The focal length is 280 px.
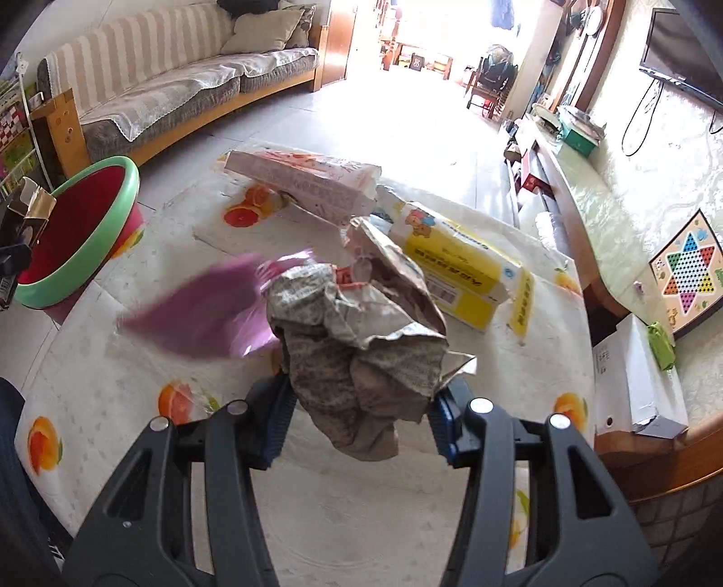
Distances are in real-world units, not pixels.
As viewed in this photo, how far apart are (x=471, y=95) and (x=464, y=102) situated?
0.298m

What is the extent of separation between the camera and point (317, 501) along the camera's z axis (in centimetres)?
13.2

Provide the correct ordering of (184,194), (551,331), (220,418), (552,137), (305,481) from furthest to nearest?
(552,137), (184,194), (551,331), (305,481), (220,418)

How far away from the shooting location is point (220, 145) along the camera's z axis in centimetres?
113.1

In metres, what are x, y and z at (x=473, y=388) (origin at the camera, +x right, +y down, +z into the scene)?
(0.090, 0.083, 0.195)

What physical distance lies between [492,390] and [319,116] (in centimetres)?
173.6

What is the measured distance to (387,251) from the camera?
107mm

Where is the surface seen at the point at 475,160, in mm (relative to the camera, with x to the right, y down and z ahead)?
(710, -750, 1489)

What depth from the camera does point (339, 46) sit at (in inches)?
68.79

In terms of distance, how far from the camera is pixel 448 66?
3.215 m

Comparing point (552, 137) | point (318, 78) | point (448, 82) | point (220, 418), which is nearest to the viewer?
point (220, 418)

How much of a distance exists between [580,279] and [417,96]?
245.7cm

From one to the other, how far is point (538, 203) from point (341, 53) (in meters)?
2.185

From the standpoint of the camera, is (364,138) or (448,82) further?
(448,82)

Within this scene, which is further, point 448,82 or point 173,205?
point 448,82

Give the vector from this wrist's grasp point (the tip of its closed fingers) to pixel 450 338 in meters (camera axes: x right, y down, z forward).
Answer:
(0.074, 0.010, 0.089)

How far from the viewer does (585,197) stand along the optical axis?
641 mm

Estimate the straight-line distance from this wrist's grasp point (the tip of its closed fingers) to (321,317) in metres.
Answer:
0.053

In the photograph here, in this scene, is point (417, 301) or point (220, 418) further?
point (417, 301)

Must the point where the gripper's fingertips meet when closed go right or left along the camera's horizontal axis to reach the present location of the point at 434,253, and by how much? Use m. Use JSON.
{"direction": "right", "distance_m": 0.059}

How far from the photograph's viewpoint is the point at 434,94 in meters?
2.450

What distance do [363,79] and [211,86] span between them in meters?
2.029

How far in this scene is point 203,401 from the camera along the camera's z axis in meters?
0.155

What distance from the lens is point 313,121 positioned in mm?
1416

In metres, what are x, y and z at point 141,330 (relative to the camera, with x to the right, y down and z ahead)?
(-0.176, 0.039, 0.171)

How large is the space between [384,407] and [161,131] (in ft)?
4.065

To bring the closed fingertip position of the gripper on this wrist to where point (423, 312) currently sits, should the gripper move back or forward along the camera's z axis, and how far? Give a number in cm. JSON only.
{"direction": "back", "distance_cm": 2.4}
